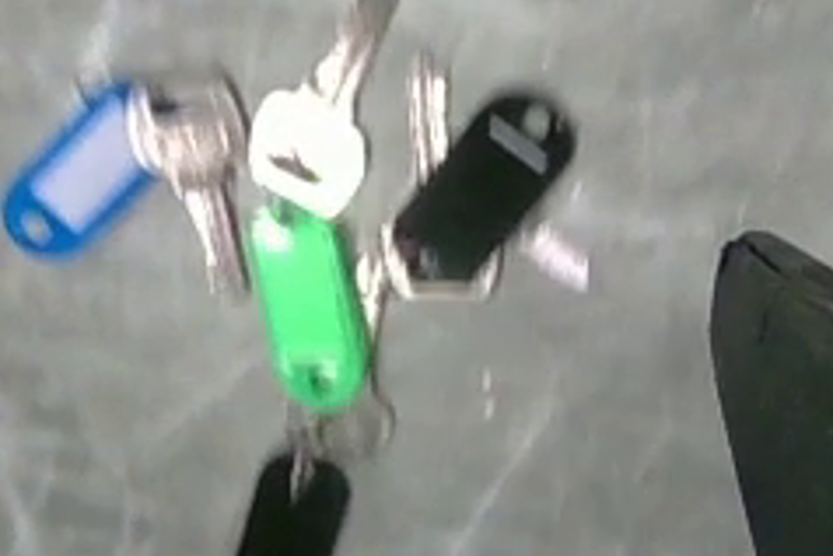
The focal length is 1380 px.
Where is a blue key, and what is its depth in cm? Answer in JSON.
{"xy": [89, 176], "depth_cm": 31.0}
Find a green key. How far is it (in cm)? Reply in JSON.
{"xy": [299, 253], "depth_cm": 30.4}
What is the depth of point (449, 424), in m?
0.312
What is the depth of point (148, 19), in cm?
30.3
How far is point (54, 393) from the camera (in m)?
0.338
